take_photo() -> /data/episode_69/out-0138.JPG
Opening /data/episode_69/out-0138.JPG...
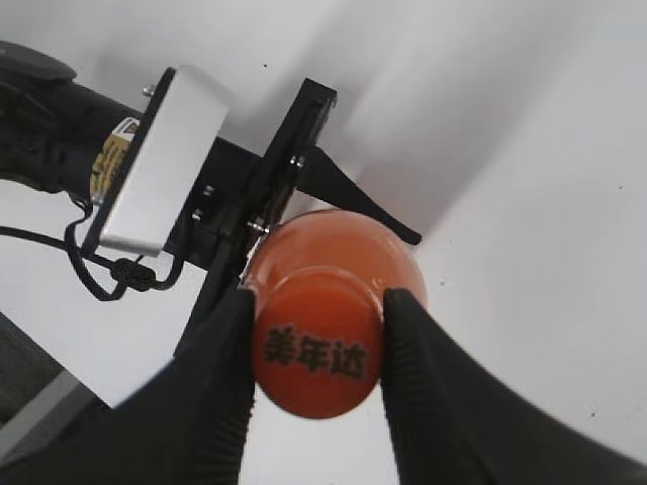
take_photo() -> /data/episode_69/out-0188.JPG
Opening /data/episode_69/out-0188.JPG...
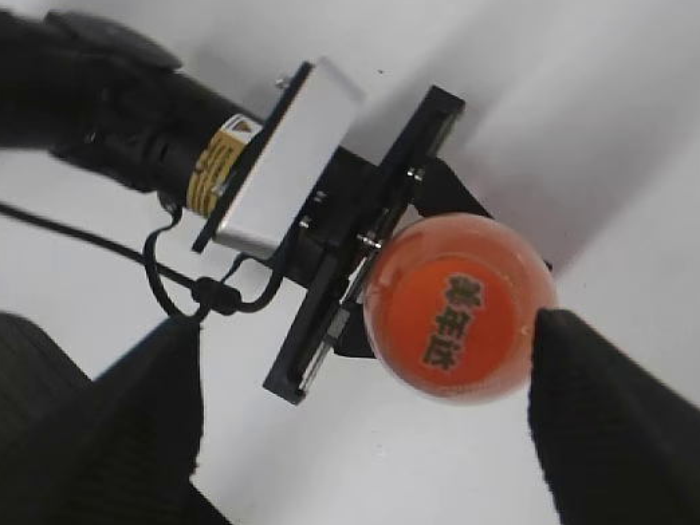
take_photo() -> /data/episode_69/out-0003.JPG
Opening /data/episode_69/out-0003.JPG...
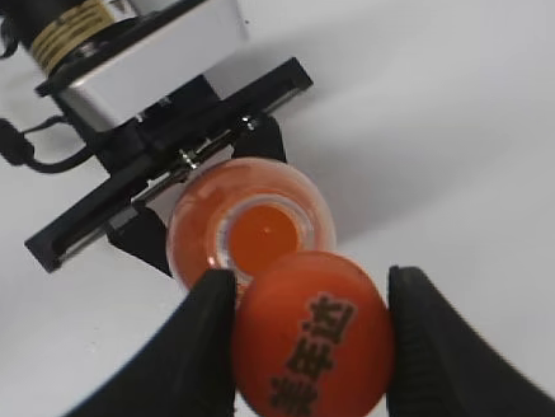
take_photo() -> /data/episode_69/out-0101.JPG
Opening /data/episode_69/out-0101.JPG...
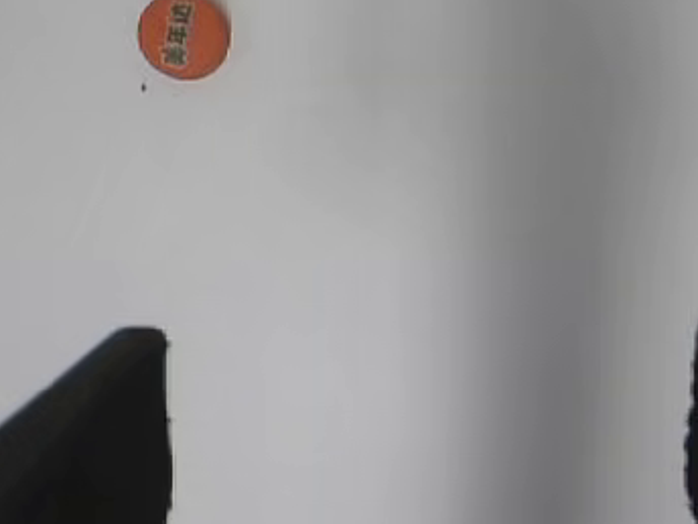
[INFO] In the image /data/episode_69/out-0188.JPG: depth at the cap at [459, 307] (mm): 145
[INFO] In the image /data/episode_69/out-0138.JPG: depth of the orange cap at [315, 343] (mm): 102
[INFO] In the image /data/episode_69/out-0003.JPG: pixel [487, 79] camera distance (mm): 415
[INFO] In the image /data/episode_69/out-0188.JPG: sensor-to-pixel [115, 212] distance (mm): 428
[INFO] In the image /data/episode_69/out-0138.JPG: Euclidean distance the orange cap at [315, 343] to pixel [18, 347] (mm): 1471
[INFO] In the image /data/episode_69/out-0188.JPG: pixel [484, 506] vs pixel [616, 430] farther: pixel [484, 506]
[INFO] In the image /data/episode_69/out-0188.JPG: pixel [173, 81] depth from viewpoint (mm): 305
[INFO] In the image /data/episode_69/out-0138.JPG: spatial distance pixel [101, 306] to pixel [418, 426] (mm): 331
